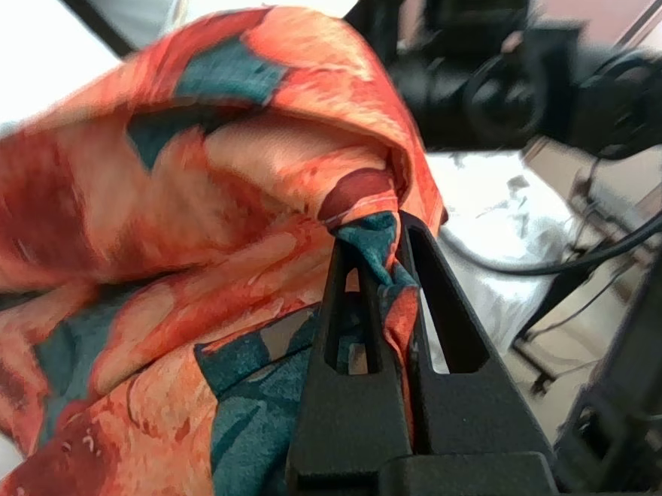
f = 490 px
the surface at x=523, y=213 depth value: 1521 mm
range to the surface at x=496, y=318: 1175 mm
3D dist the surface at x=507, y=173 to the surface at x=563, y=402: 1126 mm
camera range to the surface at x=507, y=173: 1530 mm
